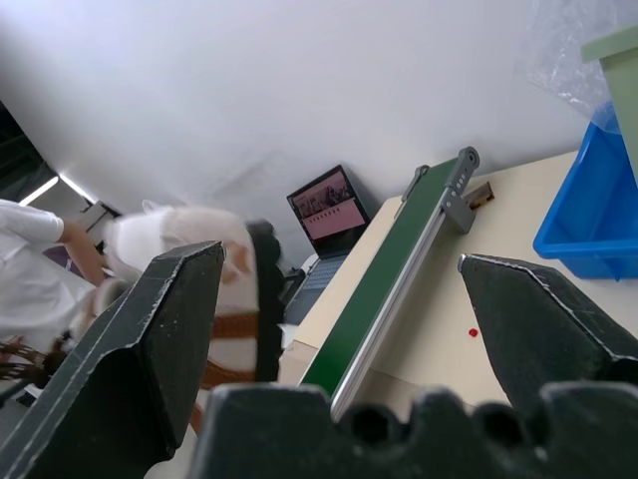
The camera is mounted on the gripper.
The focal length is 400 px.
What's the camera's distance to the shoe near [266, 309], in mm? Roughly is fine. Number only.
158
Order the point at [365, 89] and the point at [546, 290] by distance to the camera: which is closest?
point at [546, 290]
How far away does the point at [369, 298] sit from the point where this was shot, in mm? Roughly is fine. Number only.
544
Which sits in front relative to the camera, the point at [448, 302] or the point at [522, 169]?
point at [448, 302]
